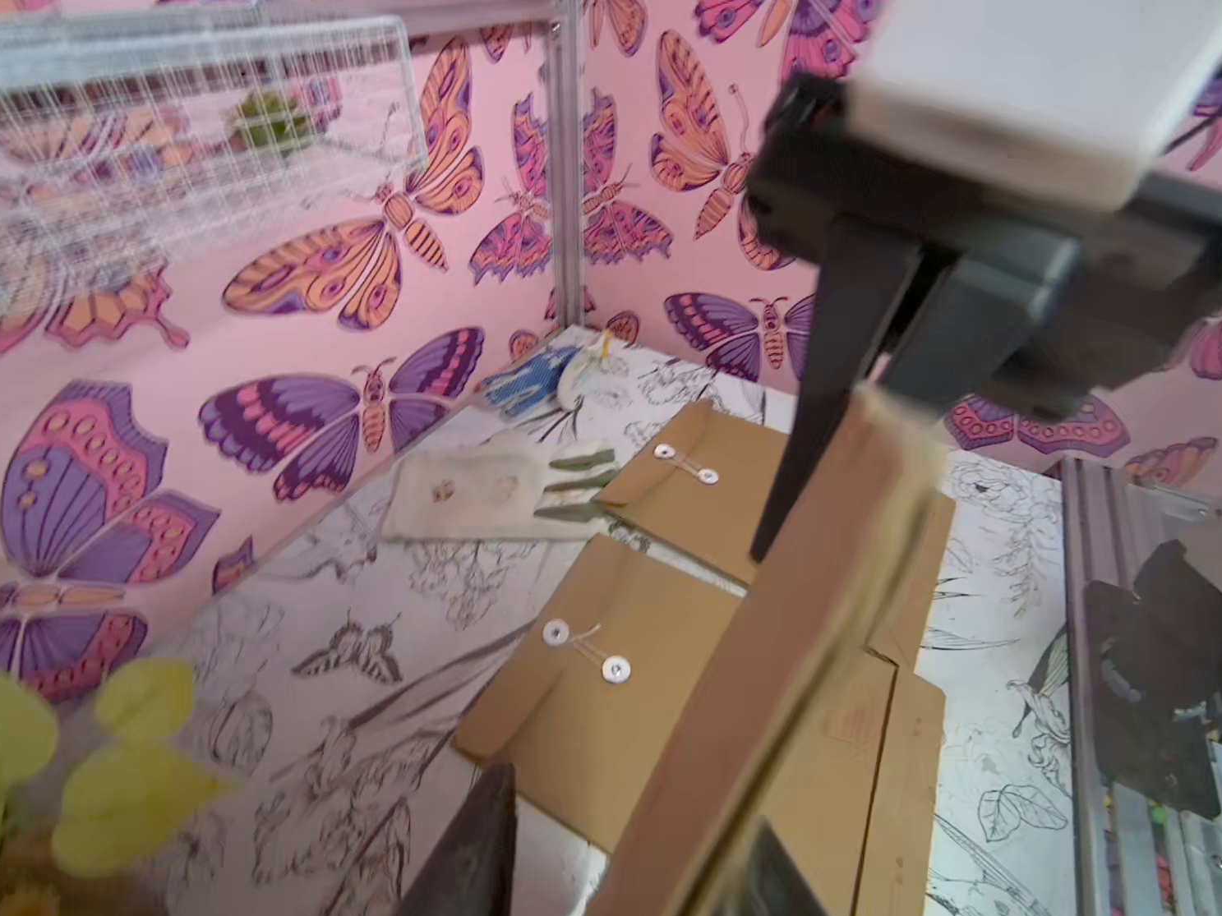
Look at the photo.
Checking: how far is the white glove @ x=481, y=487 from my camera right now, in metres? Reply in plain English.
From where the picture was taken, the white glove @ x=481, y=487 is about 0.635 m away.

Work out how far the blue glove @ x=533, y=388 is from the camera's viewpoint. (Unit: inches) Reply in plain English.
The estimated depth of the blue glove @ x=533, y=388 from the camera is 30.5 in.

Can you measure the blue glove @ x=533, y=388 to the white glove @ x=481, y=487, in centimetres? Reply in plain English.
A straight line from the blue glove @ x=533, y=388 to the white glove @ x=481, y=487 would be 19.4 cm long.

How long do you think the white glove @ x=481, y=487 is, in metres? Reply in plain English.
The true length of the white glove @ x=481, y=487, not its pixel size, is 0.239 m.

